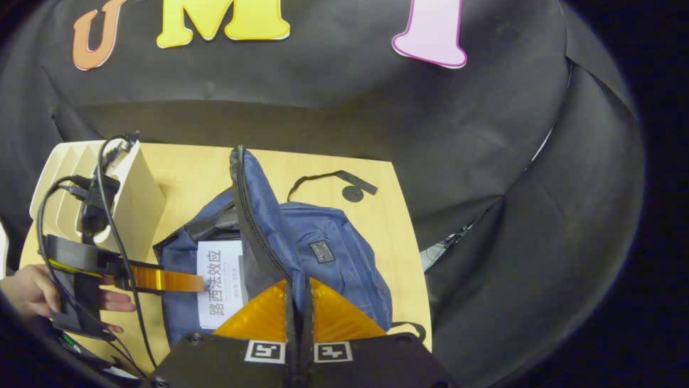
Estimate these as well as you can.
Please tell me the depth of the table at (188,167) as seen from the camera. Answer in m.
0.540 m
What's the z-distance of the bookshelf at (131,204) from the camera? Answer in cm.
29.4 cm
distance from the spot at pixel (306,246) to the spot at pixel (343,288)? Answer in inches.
4.2 in
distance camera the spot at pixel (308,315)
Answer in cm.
9.6 cm
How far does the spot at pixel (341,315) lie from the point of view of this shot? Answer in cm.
9.8 cm
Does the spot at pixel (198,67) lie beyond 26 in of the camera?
no
